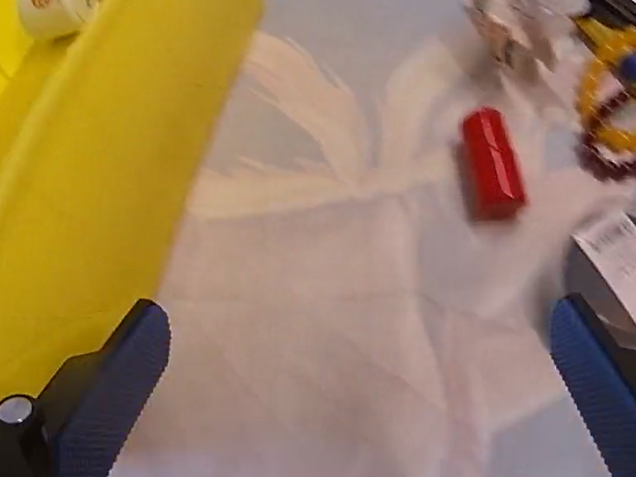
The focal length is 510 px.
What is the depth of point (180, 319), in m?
0.236
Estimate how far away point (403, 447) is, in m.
0.195
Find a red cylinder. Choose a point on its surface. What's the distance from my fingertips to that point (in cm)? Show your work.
Where the fingertips would meet: pixel (367, 302), depth ≈ 12.9 cm
Red cylinder: pixel (497, 196), depth ≈ 23.2 cm
Ahead = object depth - fingertip depth = 23.2 - 12.9 = 10.3 cm
Right of the fingertips ≈ 6.2 cm
Down from the fingertips ≈ -2.1 cm
Straight-line distance = sqrt(ahead^2 + right^2 + down^2) = sqrt(10.3^2 + 6.2^2 + (-2.1)^2) = 12.2 cm
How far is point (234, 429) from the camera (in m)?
0.204
